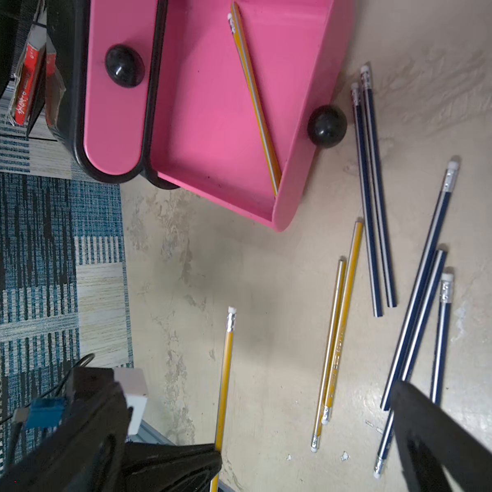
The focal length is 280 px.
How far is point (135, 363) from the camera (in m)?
0.692
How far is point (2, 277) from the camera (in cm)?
61.8
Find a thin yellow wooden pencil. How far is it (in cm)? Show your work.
Location: (341, 263)
Edge pixels: (314, 452), (343, 257)
Apparent span = √((343 - 314)² + (452 - 257)²) = 197 px
True span ≈ 19.5 cm
Depth = focal length · true span / apparent span = 280 · 19.5 / 197 = 27.7 cm
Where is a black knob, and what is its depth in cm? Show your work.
Location: (125, 67)
Edge pixels: (111, 79), (137, 53)
Apparent span = √((137 - 111)² + (79 - 53)²) = 37 px
True span ≈ 3.0 cm
Depth = focal length · true span / apparent span = 280 · 3.0 / 37 = 22.7 cm
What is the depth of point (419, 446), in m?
0.082
